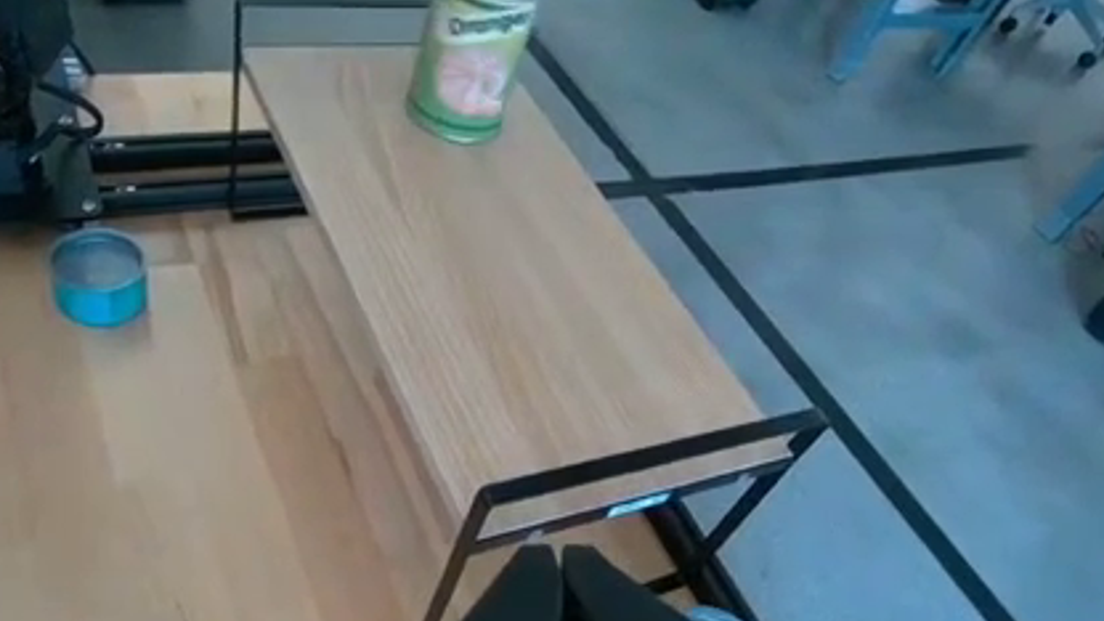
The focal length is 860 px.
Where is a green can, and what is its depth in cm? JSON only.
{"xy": [492, 51], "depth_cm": 56.4}
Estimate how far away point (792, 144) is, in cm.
284.9
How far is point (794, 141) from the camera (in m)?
2.867
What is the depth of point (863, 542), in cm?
181.8
